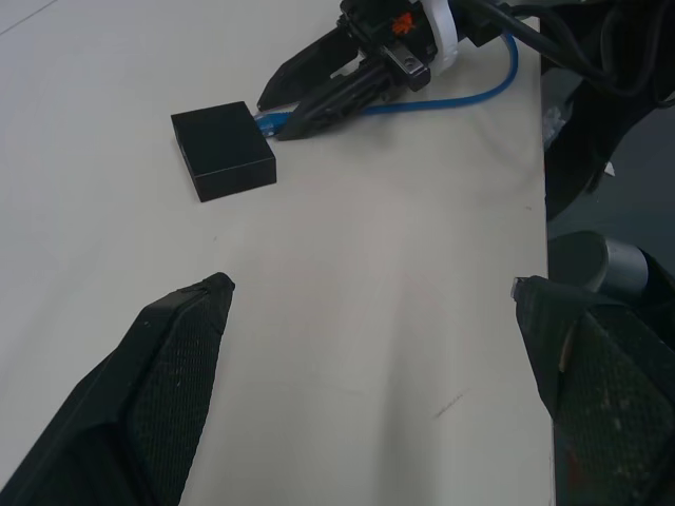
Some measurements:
Between the point at (439, 335) and the point at (611, 386), the one more in the foreground is the point at (611, 386).
The actual distance between the point at (293, 99) and the point at (328, 422) is close to 204mm.
In this image, the depth of the point at (293, 99) is roughly 274mm.
The point at (439, 335) and the point at (215, 318) are 123mm apart.
Of the two, the point at (15, 357) and the point at (215, 318), the farther is the point at (15, 357).
